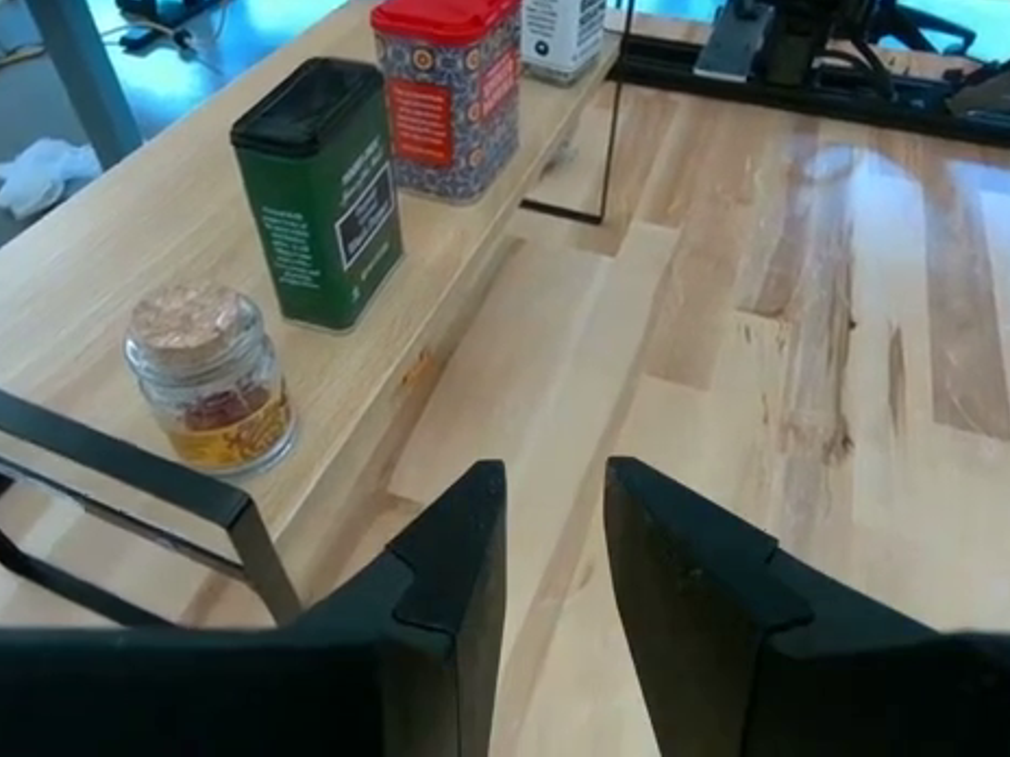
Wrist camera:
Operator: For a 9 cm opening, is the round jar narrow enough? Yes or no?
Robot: yes
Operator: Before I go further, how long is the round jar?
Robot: 6.1 cm.
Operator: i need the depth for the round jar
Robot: It's about 18.9 cm away.
